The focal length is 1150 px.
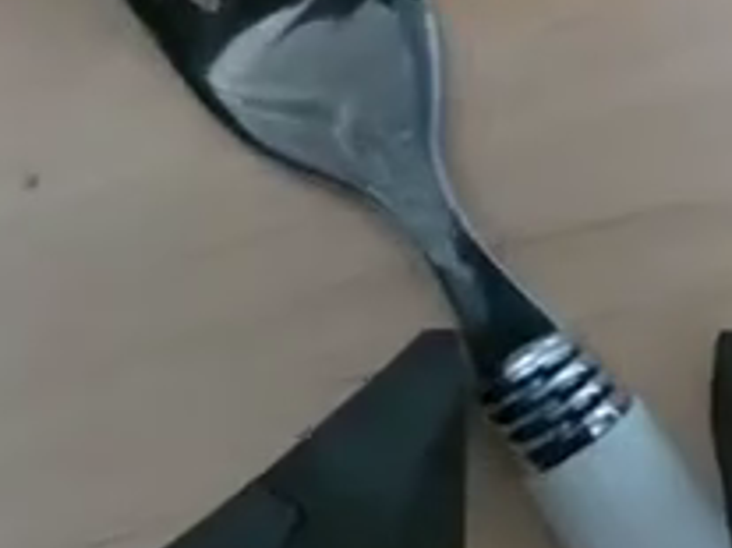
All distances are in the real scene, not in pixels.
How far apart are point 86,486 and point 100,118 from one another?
0.115 feet

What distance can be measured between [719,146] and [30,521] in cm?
7.4

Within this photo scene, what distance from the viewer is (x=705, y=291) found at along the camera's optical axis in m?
0.10

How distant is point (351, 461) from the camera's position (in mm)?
78

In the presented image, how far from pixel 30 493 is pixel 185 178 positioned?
34 millimetres

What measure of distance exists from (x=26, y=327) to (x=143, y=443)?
0.051 ft

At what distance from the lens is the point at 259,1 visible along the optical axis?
10.5cm

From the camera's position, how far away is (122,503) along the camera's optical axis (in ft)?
0.38

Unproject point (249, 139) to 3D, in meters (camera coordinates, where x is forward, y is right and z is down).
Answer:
(0.107, -0.011, -0.013)

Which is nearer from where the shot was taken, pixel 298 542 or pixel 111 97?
pixel 298 542

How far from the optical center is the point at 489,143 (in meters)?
0.10

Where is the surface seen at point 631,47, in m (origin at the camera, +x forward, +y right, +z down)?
(0.102, 0.024, -0.021)

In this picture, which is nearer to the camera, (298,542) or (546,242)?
(298,542)

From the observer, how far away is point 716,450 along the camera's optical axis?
10.5 cm

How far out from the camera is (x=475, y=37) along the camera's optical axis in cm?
10.3

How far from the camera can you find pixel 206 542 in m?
0.07

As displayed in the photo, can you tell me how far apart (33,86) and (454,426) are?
5.2 centimetres

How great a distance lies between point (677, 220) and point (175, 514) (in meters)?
0.06

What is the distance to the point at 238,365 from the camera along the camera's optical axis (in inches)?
4.36

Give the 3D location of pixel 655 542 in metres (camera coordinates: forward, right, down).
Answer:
(0.108, 0.027, 0.025)
